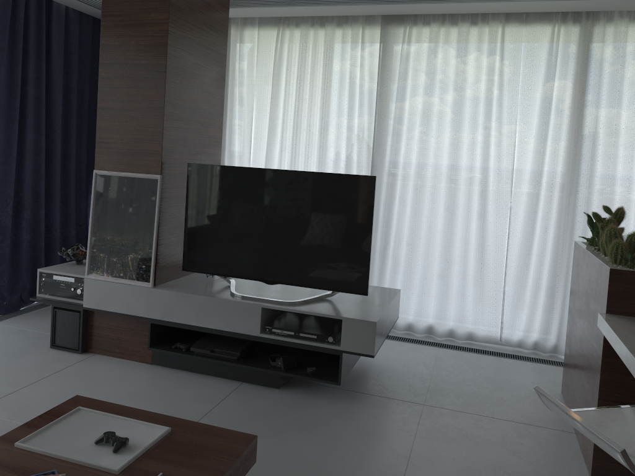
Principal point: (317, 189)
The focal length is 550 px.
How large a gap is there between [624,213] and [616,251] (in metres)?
0.50

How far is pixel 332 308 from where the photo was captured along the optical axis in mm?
3182

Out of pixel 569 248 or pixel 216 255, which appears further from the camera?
pixel 569 248

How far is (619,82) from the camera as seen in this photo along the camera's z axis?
12.9 feet

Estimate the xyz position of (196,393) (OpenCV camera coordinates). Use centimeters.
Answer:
(-68, 116, 309)

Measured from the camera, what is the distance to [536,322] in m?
4.19

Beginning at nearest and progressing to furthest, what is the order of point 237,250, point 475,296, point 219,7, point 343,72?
point 237,250 < point 219,7 < point 475,296 < point 343,72

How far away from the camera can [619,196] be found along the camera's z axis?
4011mm

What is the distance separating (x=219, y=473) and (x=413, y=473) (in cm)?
107

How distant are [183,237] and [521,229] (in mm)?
2531

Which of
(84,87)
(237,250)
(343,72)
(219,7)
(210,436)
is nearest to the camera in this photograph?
(210,436)

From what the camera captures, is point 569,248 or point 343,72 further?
point 343,72

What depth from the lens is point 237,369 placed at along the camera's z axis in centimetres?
329

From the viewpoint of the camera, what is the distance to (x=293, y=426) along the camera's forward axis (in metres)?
2.79

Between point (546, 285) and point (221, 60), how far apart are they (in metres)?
2.98

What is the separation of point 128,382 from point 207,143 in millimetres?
1670

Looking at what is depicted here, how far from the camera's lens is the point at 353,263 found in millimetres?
3218

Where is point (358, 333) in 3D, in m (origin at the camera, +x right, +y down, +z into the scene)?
(0.23, 0.79, 3.01)

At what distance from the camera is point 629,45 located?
13.0 feet

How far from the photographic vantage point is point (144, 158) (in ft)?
11.3

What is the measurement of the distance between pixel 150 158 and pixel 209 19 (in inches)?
43.7

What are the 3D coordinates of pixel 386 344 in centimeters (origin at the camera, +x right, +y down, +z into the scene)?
(52, 118, 415)

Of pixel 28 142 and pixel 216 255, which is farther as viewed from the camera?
pixel 28 142
